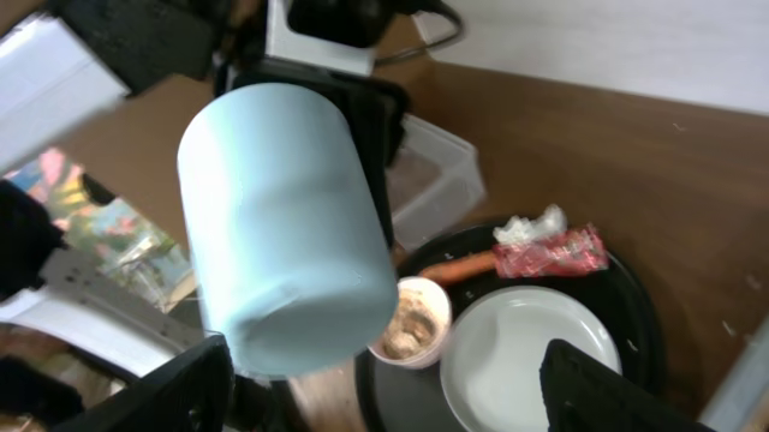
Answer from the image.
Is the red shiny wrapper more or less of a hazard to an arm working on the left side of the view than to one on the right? Less
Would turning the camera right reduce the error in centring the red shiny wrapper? Yes
